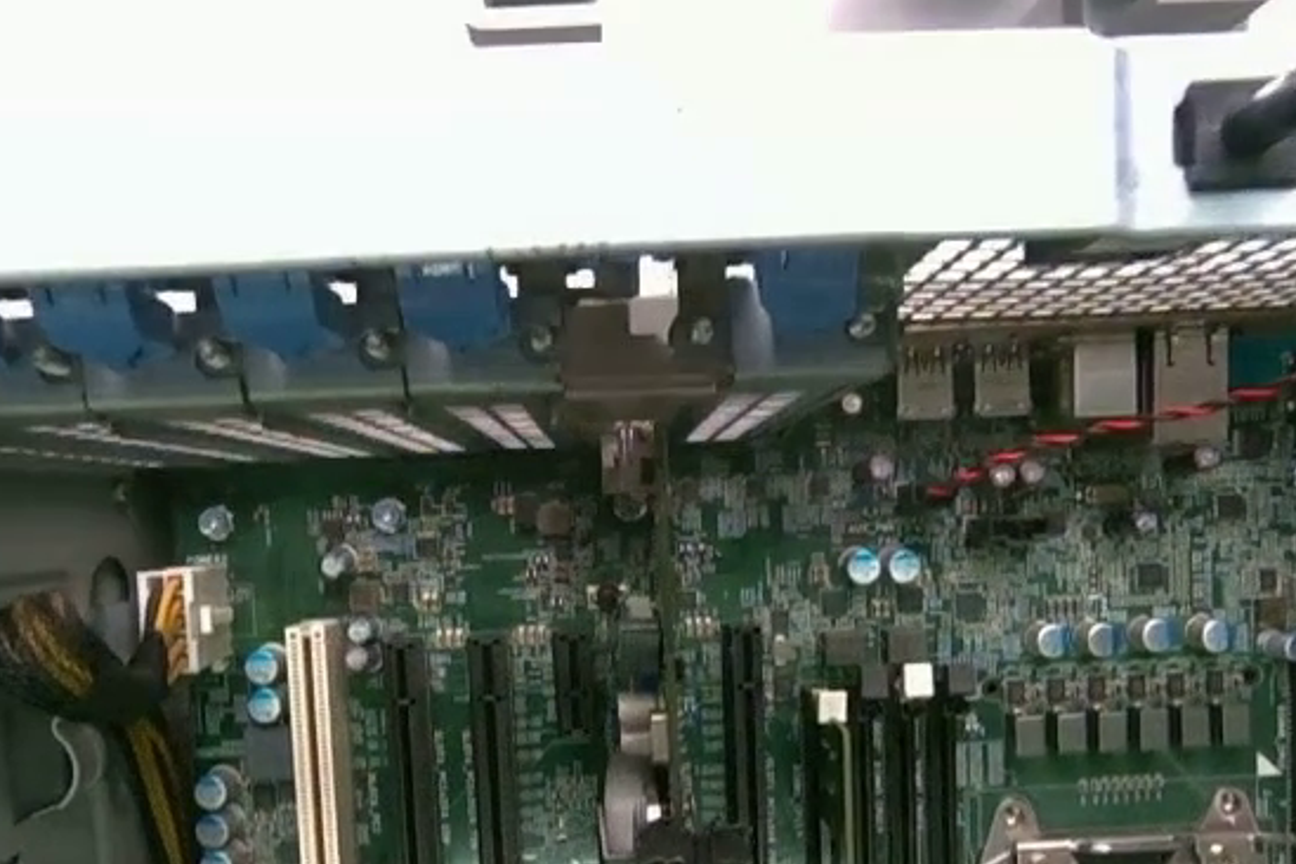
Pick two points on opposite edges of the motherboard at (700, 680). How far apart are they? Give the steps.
Real span: about 26.4 cm
Edge pixels: (232, 663), (1287, 703)
Span in pixels = sqrt((1287 - 232)^2 + (703 - 663)^2) = 1056 px
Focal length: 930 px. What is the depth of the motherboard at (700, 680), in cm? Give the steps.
Distance = focal length * real span / span in pixels = 930 * 26.4 / 1056 = 23.2 cm
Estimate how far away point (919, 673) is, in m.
0.21
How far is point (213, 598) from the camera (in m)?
0.21
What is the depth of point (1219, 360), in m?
0.20
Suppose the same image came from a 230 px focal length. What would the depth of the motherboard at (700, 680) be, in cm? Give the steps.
Distance = focal length * real span / span in pixels = 230 * 26.4 / 1056 = 5.8 cm
